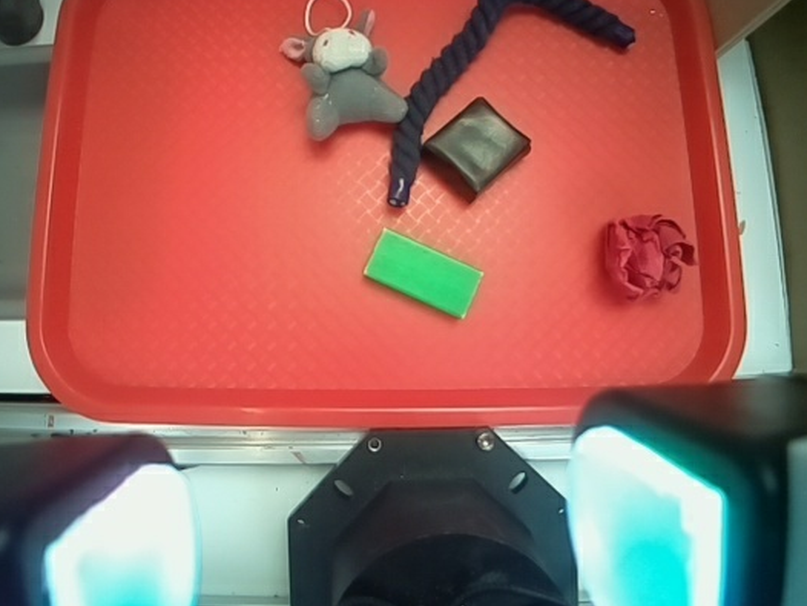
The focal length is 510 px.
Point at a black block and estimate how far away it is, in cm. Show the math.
Position in the image: (477, 146)
Endpoints: (451, 120), (502, 171)
Span in pixels = sqrt((502 - 451)^2 + (171 - 120)^2) = 72 px
Real span: about 4.1 cm
Distance = focal length * real span / span in pixels = 510 * 4.1 / 72 = 29.0 cm
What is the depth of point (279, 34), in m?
0.305
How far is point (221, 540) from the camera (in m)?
0.277
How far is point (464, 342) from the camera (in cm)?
29.0
